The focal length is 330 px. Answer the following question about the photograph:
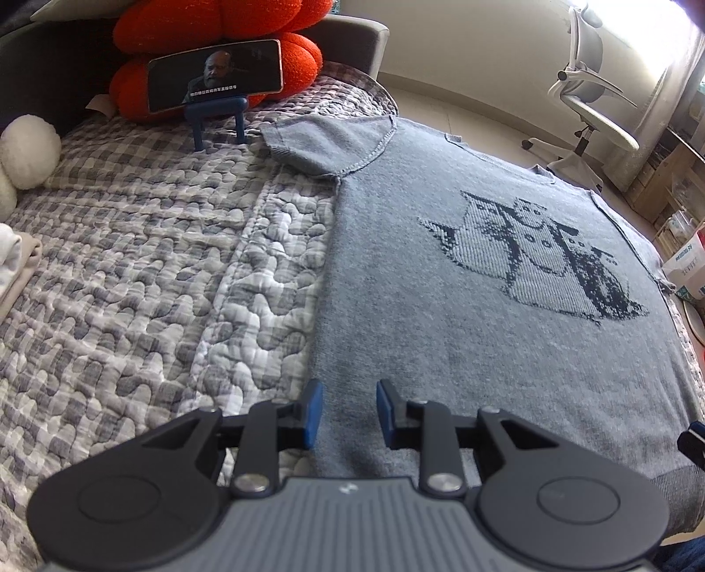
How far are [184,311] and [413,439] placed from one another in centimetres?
18.3

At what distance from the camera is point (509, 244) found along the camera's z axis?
28.7cm

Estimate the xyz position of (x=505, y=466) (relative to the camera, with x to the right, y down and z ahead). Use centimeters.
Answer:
(3.5, 3.4, 6.1)

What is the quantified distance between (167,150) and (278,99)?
0.220m

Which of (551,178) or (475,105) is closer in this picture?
(551,178)

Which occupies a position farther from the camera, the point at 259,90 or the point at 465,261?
the point at 259,90

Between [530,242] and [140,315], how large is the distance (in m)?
0.359

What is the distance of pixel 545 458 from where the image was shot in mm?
60

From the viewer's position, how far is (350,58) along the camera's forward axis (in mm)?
544

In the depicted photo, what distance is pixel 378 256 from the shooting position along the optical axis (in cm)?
23.8

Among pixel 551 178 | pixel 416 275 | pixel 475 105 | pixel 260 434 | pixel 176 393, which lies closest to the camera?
pixel 260 434

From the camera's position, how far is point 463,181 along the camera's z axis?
1.110 feet

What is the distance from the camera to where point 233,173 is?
31.3cm

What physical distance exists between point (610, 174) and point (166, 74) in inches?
103.34

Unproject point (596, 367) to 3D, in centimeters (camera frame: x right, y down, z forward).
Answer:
(21.4, 4.9, 22.0)

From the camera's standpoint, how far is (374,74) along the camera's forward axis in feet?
1.998

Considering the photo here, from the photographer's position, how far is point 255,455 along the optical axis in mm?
71

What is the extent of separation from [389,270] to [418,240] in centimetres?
4.8

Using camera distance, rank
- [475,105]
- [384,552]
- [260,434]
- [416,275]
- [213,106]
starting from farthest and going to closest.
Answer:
[475,105]
[213,106]
[416,275]
[260,434]
[384,552]

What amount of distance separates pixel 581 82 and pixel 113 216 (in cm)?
190.7

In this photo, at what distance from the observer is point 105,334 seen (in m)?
0.196

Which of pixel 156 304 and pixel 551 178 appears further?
pixel 551 178

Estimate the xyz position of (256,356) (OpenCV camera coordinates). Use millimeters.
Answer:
(-54, 28, 192)
